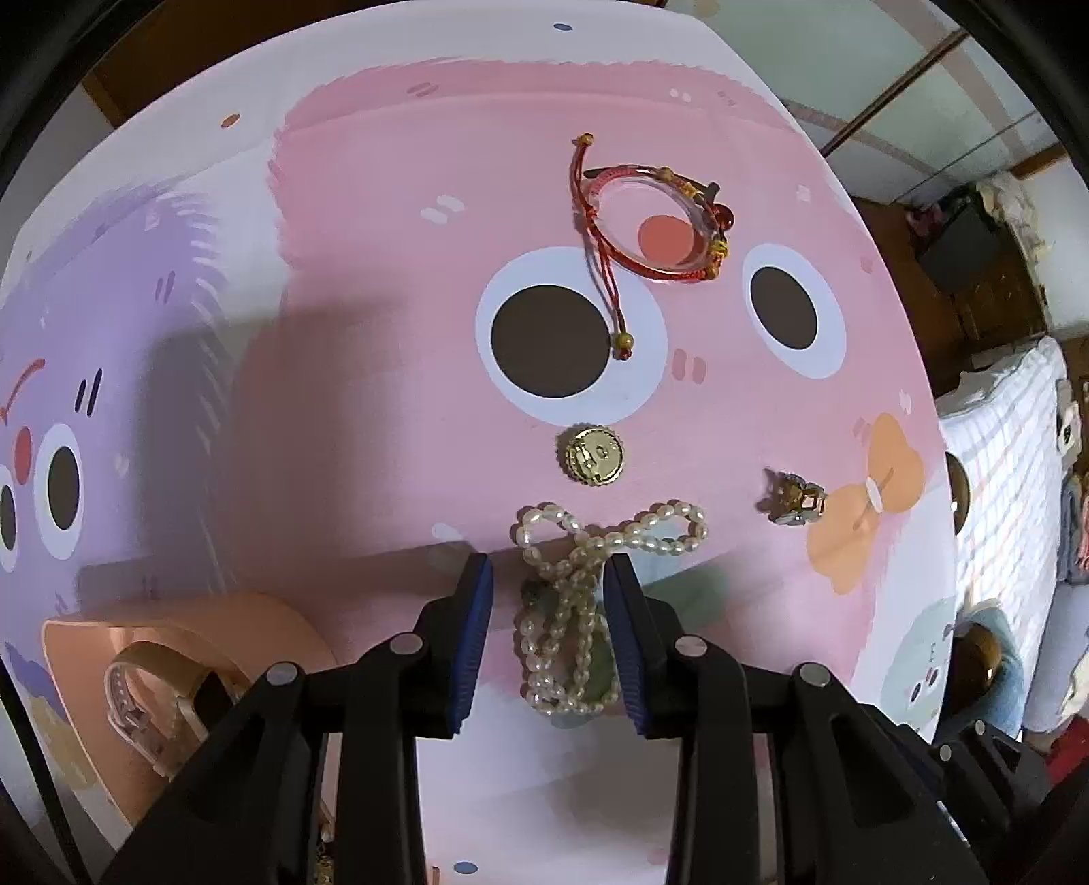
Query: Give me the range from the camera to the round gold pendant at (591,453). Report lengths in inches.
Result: Roughly 5.3 inches.
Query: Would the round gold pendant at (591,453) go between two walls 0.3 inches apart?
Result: No.
